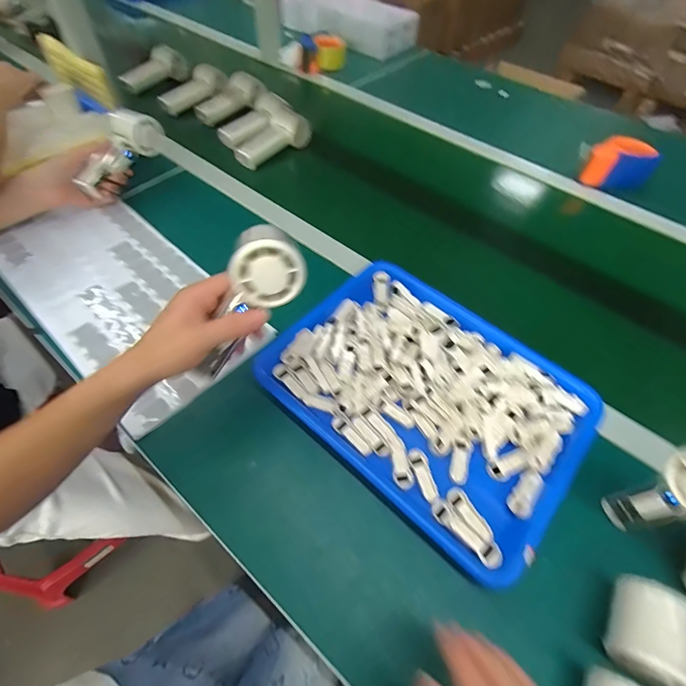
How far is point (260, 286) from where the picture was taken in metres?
0.309

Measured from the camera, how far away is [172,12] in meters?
1.160

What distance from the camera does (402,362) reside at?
43.5 centimetres

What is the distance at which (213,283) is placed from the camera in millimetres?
336

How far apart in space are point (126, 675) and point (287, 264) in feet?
1.584

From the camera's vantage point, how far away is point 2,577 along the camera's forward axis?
734 millimetres

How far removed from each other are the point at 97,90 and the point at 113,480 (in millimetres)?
774

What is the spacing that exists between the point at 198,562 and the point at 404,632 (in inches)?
36.43

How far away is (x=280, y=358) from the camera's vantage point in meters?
0.451

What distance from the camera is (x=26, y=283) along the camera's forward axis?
520 mm

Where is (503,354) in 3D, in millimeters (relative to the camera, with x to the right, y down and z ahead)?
(197, 14, 459)

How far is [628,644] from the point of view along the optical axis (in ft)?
0.947

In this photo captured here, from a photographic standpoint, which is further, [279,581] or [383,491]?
[383,491]

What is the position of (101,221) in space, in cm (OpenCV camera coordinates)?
(-38.6, -19.5, 59.7)

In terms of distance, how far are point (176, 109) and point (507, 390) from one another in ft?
2.736

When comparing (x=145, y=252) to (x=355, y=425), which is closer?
(x=355, y=425)

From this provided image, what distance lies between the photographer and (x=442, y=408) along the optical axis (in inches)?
16.37

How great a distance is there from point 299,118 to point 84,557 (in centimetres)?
103.5

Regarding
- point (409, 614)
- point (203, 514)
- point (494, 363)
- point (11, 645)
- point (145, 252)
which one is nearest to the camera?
point (409, 614)

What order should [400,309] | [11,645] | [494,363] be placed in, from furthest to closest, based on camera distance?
1. [11,645]
2. [400,309]
3. [494,363]

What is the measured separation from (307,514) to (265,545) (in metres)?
0.048

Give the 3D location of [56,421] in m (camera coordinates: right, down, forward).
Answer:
(-0.234, 0.064, 0.304)

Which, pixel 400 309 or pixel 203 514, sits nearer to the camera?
pixel 203 514
